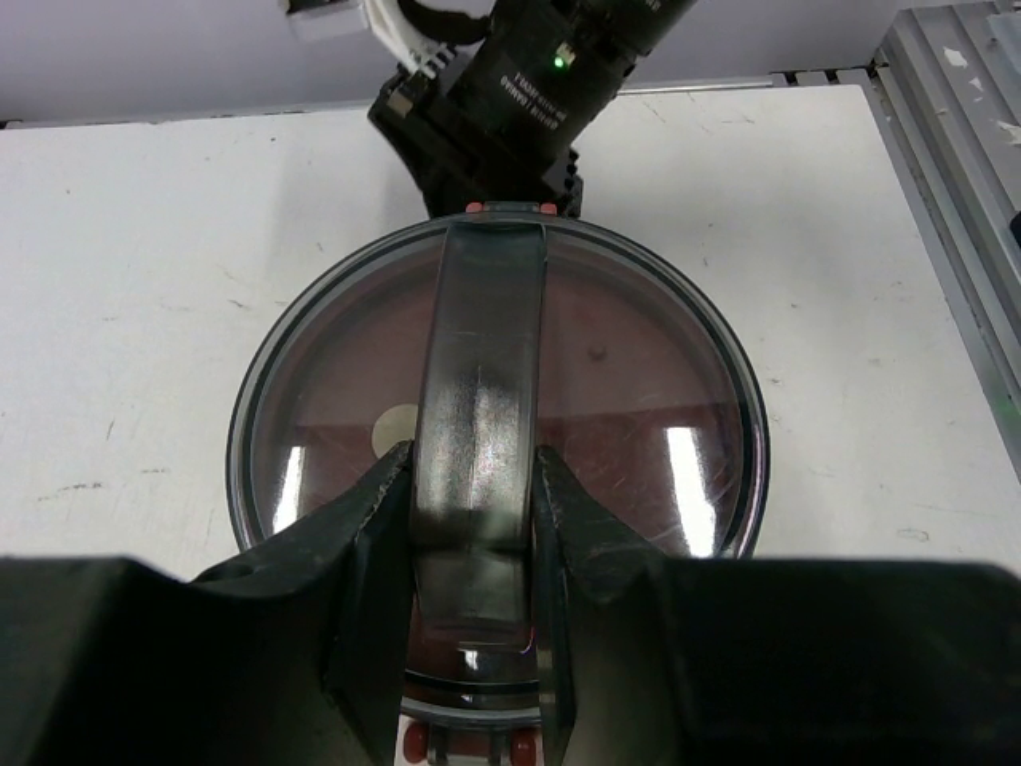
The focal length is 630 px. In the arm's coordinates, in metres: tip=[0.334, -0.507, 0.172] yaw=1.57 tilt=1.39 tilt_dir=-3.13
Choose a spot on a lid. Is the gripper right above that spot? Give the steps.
Lid: pixel (650, 402)
Where the gripper would land: (476, 459)
Error right in the image: about 0.044 m
Error up in the image: about 0.018 m
Image right, in the arm's axes = (cos(yaw), sin(yaw)) = (cos(1.57), sin(1.57)) = (0.001, 1.000)
Image up, in the arm's axes = (-sin(yaw), cos(yaw)) = (-1.000, 0.001)
Move = error right * image right + error up * image up = 0.044 * (0.001, 1.000) + 0.018 * (-1.000, 0.001) = (-0.018, 0.044) m
New position = tip + move = (0.334, -0.507) + (-0.018, 0.044) = (0.316, -0.463) m
Distance to move = sqrt((-0.018)^2 + 0.044^2) = 0.048 m
Lined up (within 0.02 m)? 0.048 >= 0.02, so no
